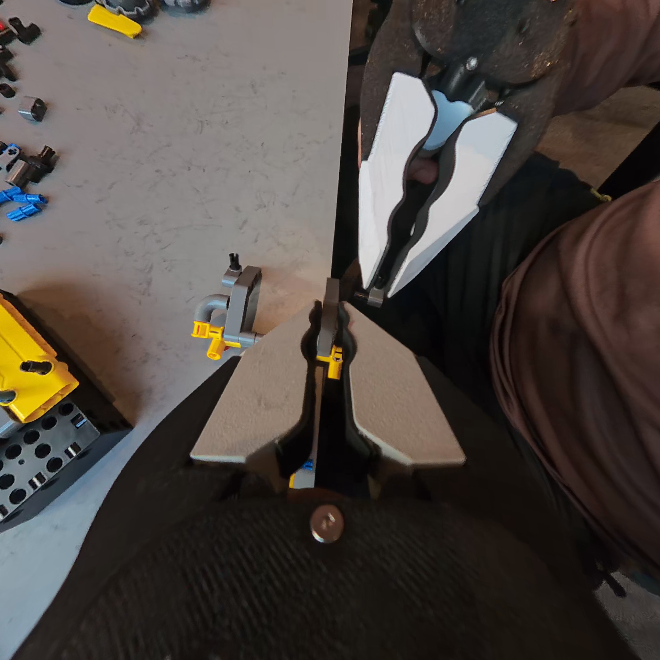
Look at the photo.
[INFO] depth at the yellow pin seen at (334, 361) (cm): 14.0
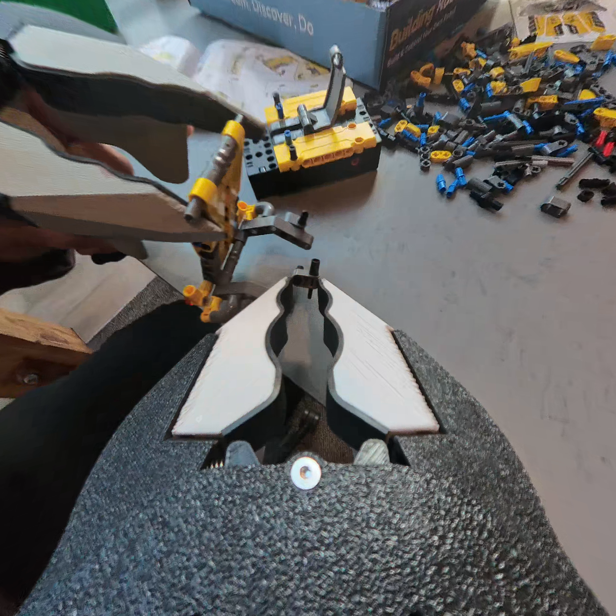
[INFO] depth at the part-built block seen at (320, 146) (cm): 18.6
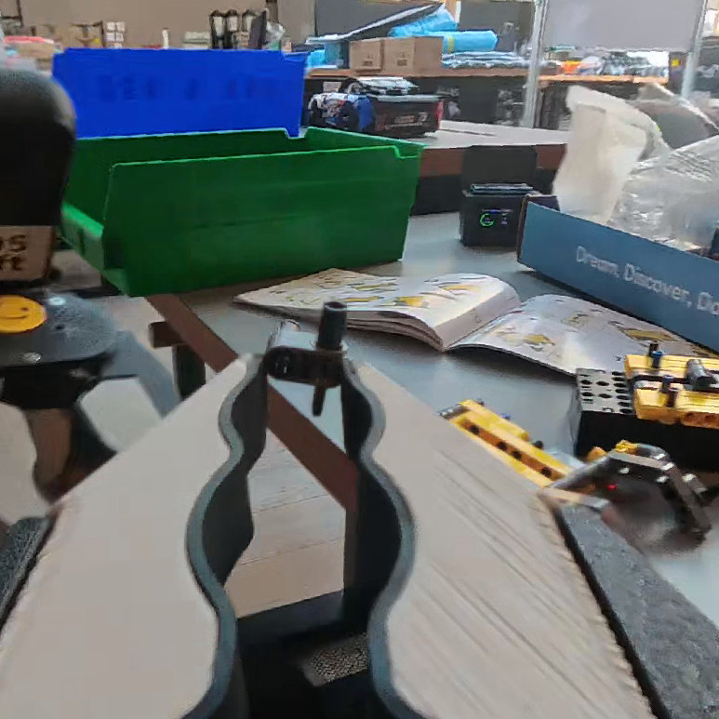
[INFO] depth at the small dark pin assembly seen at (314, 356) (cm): 14.0
